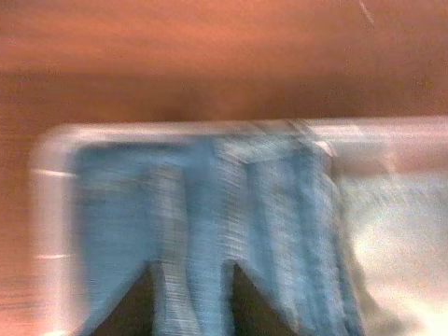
[request] How far away from the viewer does the jeans seen at [175, 195] sit?
[reply] Somewhere near 8.4 inches.
[request] Relative to the hand, does the jeans seen at [175, 195] fall on the left or right?
[reply] Left.
